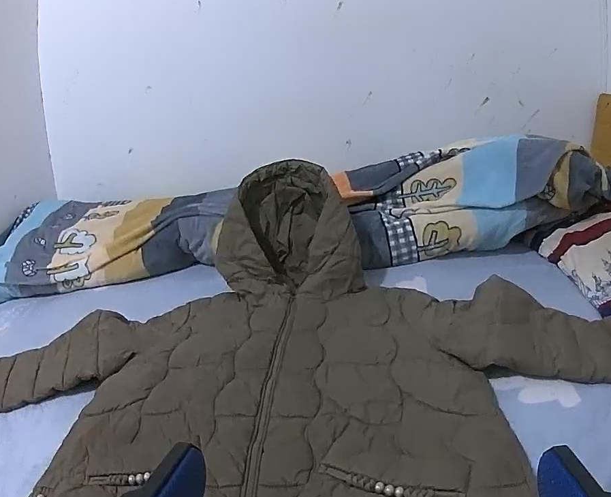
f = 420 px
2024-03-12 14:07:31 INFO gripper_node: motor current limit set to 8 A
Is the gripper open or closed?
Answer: It is open.
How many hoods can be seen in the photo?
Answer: Just one.
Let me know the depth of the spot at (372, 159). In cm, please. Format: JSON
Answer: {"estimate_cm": 129.2}
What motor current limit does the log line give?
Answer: 8 A
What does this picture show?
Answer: A brown quilted hooded coat is laid out with its sleeves spread on a light blue sheet, with a rolled-up patterned blanket behind it against a white wall.
